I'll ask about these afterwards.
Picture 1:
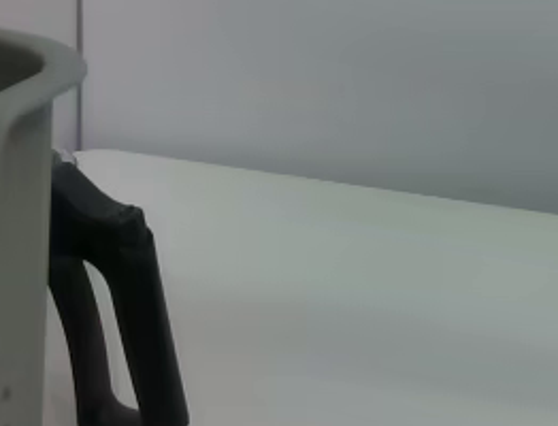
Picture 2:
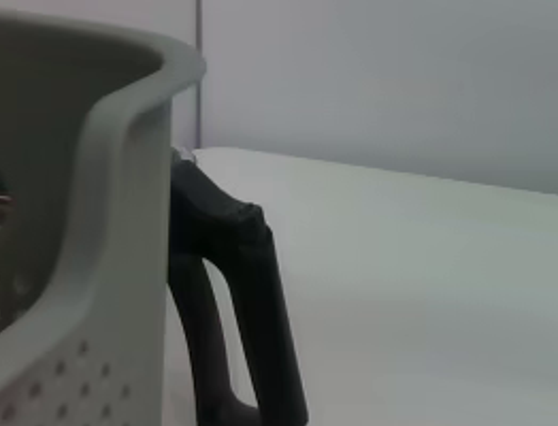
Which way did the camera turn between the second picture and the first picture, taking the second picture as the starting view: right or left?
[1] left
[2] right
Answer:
[2]
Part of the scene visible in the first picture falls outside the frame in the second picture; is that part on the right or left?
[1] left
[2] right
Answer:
[2]
